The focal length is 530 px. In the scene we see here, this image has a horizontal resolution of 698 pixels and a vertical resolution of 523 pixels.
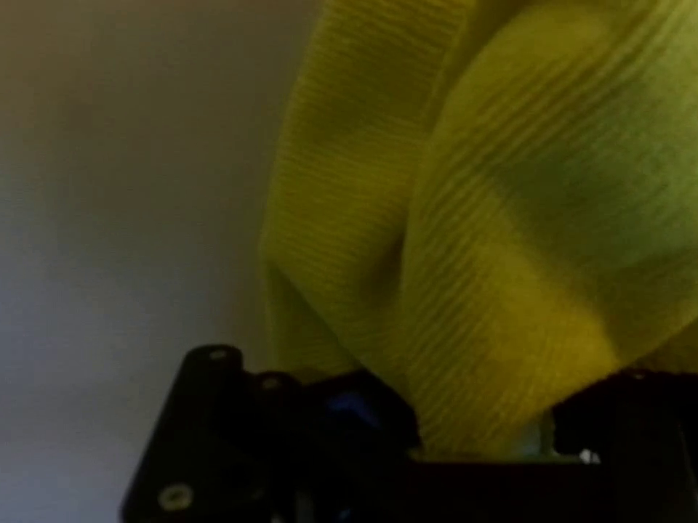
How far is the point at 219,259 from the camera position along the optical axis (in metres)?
0.147

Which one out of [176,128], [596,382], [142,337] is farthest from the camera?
[142,337]

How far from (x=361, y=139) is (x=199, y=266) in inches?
2.37

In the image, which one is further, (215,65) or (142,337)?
(142,337)

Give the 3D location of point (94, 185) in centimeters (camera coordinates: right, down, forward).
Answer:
(-6.6, -2.0, 13.7)

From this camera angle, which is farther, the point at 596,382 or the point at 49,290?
the point at 49,290

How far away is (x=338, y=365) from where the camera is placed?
0.135 m

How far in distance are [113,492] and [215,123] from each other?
0.158 metres

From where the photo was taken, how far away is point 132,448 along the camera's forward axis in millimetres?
190

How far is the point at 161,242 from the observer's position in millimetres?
144

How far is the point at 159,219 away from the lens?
5.56 inches

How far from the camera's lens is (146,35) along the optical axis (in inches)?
4.69

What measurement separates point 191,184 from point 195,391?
0.055 meters

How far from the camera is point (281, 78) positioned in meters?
0.123

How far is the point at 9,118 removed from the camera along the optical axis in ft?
0.426

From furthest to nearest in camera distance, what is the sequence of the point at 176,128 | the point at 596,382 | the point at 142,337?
the point at 142,337
the point at 176,128
the point at 596,382

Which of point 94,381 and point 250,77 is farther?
point 94,381

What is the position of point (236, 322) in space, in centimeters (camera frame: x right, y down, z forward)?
(-3.4, 1.8, 15.8)

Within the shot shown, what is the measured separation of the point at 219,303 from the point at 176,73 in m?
0.064

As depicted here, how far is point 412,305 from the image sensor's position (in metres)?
0.098

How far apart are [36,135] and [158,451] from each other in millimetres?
88

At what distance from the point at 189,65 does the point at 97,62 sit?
0.022m

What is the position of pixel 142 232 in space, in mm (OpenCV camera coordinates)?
(-56, -8, 143)
